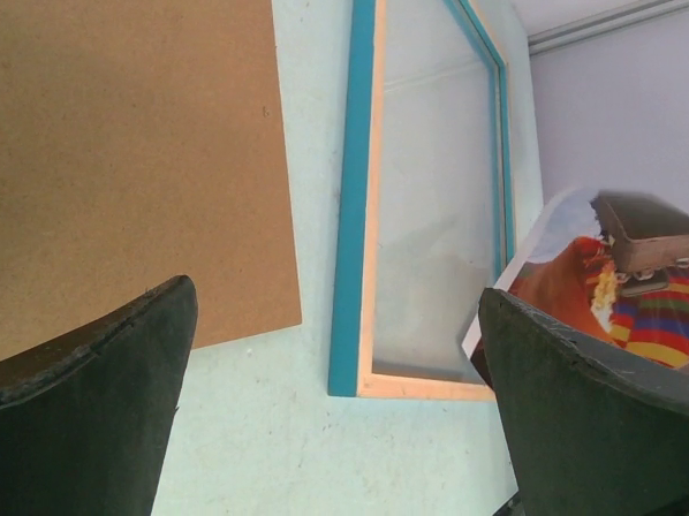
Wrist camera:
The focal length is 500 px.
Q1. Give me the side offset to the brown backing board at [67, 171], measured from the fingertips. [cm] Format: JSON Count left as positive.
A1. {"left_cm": 10}

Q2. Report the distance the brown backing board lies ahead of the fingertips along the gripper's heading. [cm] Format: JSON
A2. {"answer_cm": 5}

